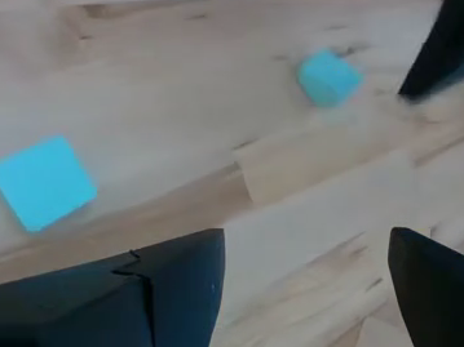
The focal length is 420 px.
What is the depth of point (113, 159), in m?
0.205
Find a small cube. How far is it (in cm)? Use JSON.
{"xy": [328, 76], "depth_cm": 29.1}
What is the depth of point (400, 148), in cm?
32.3
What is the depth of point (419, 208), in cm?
32.7
